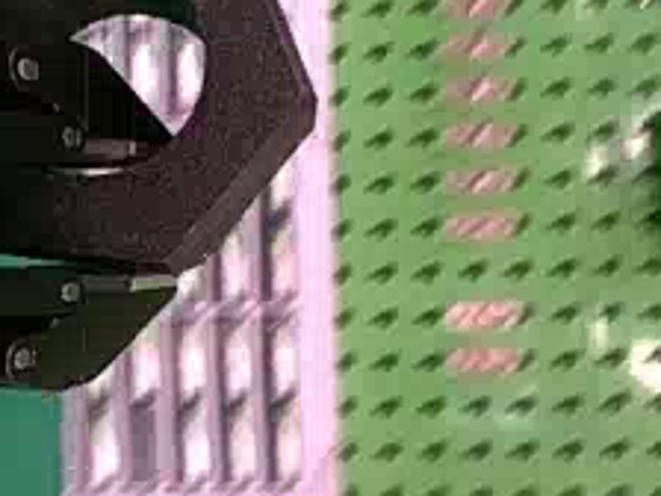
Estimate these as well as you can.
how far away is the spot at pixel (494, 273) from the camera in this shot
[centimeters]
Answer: 68.5 centimeters
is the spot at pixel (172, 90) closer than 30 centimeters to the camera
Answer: No
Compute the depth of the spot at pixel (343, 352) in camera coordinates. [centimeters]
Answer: 71.9 centimeters
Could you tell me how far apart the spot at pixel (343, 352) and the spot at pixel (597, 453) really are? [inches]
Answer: 11.7 inches
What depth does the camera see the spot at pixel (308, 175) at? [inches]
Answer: 24.0 inches
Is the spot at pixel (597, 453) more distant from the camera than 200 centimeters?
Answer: No
